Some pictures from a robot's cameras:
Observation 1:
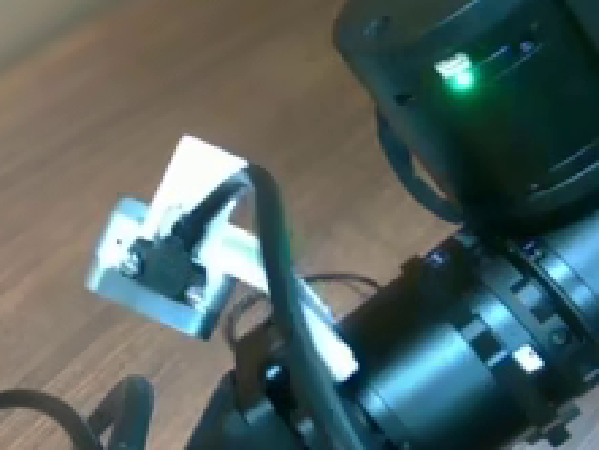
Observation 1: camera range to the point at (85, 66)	0.683m
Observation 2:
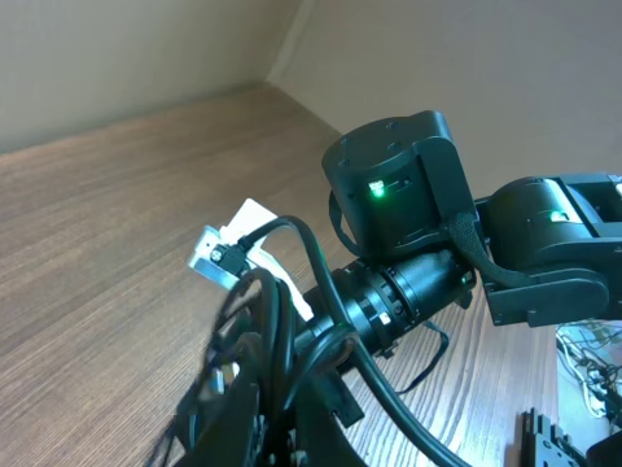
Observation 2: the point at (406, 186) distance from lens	0.221m
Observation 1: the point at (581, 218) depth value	0.239m
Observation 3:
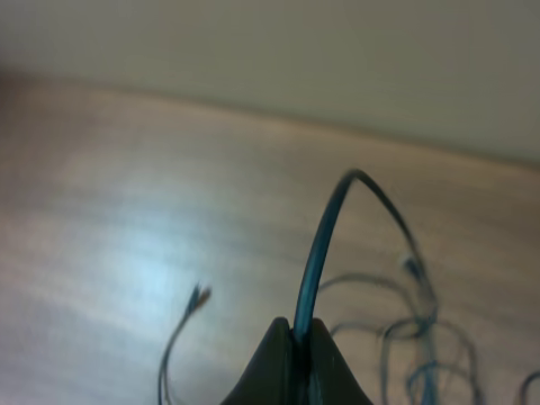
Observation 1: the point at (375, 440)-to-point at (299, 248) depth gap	0.349m
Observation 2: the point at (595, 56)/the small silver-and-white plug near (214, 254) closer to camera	The small silver-and-white plug near (214, 254)
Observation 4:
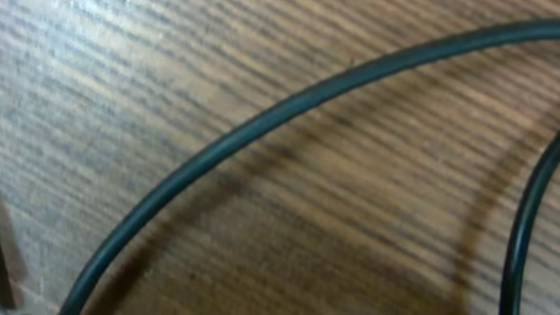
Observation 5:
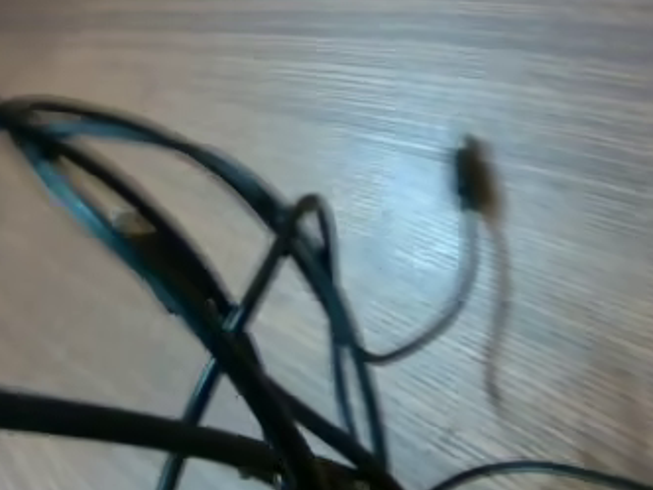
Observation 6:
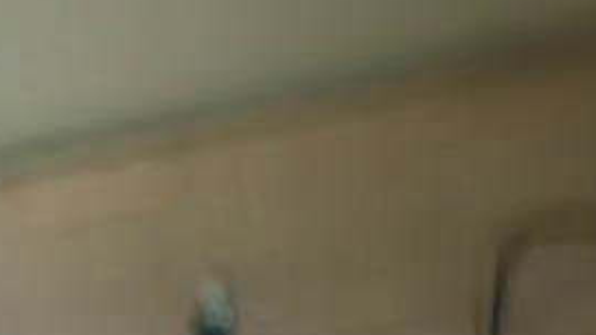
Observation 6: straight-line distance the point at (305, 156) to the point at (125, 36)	0.105m
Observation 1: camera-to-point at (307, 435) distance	0.233m
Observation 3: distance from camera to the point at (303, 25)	0.448m
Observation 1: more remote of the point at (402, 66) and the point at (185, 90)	The point at (185, 90)
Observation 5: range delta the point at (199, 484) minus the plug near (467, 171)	0.039m
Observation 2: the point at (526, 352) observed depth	0.720m
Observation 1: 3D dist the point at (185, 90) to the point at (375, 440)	0.487m
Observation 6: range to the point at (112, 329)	0.311m
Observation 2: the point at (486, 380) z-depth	0.623m
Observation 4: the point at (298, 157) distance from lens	0.101m
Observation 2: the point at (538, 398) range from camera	0.651m
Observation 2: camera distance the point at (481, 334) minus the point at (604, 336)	-1.789m
